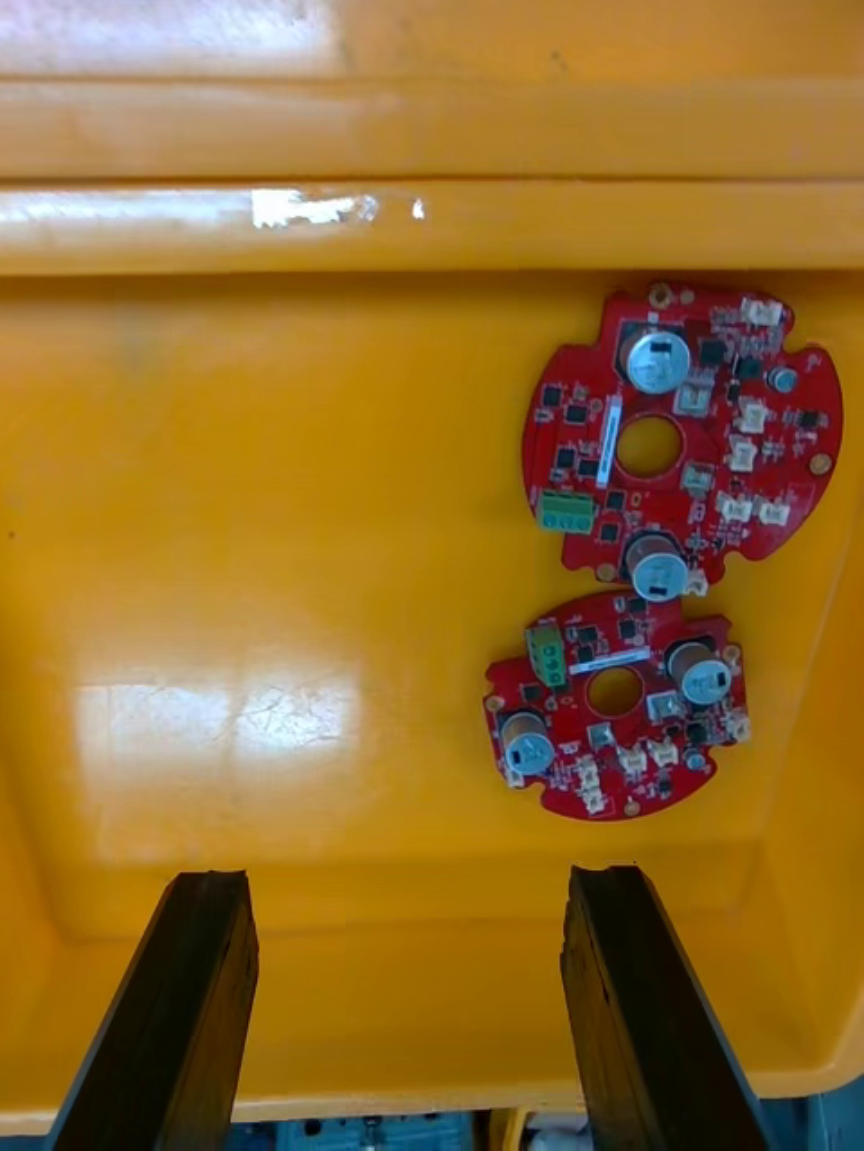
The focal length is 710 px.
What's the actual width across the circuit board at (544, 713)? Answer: about 0.090 m
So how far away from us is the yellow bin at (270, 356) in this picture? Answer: about 0.202 m
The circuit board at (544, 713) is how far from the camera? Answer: about 0.247 m
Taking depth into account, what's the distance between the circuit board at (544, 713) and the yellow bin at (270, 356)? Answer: about 0.148 m
